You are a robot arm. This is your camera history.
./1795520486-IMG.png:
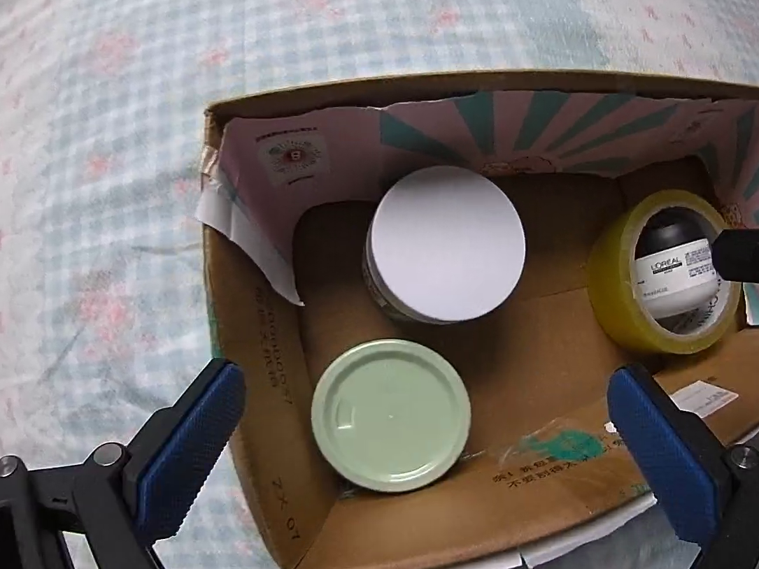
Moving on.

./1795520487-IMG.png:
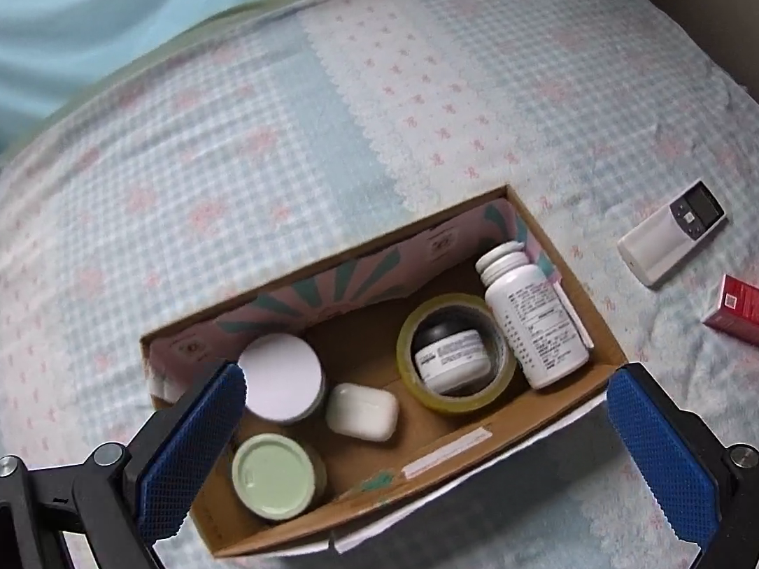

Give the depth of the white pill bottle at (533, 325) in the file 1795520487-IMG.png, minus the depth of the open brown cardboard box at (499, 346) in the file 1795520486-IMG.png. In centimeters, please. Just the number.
8.0
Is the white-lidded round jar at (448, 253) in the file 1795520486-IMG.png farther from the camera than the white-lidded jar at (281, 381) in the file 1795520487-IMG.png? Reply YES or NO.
NO
